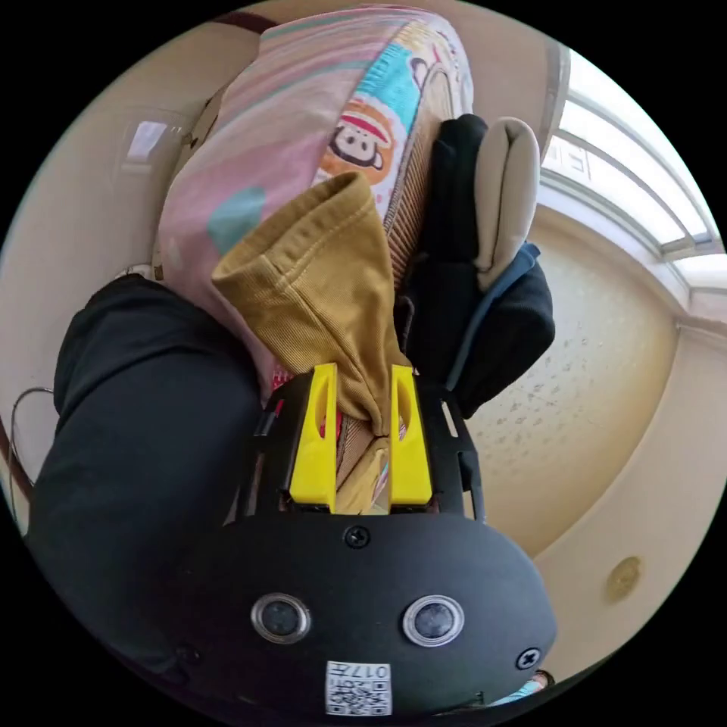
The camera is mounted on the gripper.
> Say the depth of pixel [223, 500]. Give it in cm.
17.0 centimetres
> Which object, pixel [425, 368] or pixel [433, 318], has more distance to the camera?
pixel [425, 368]
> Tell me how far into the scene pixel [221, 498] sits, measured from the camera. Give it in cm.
16.9 centimetres
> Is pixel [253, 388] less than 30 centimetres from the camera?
yes
